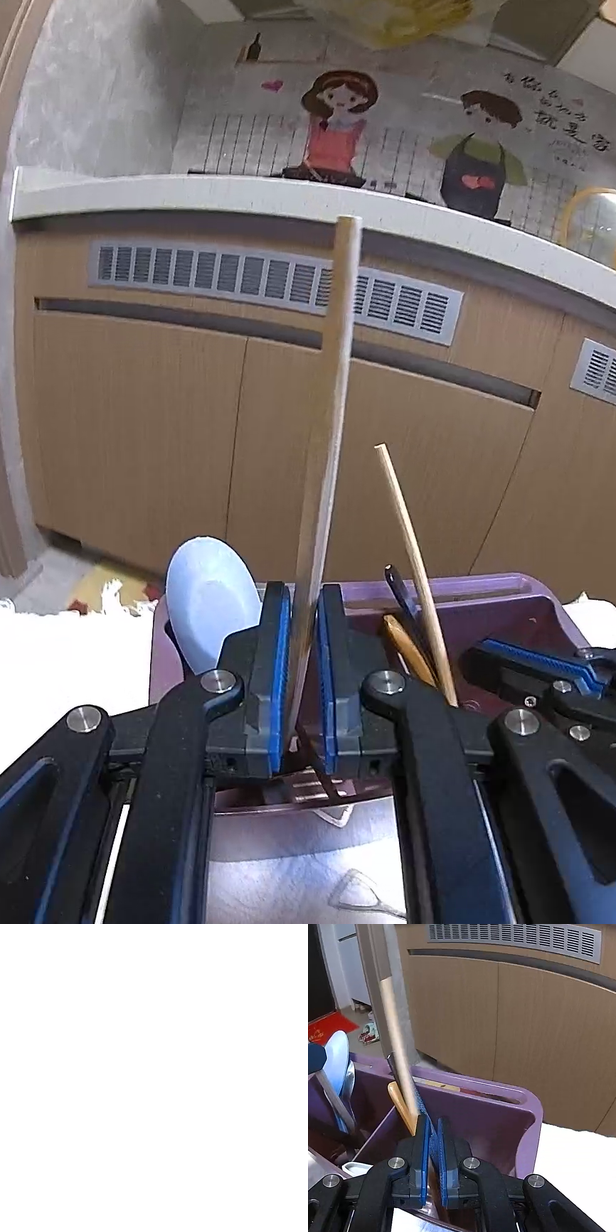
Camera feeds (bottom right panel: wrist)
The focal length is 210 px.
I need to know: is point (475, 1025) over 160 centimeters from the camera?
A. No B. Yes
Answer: A
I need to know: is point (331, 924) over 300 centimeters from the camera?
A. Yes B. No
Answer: B
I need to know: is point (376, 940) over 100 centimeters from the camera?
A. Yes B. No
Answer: B
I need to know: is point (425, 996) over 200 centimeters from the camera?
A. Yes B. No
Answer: B
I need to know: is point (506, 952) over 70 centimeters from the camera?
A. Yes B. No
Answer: B
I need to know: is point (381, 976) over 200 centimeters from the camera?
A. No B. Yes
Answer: A
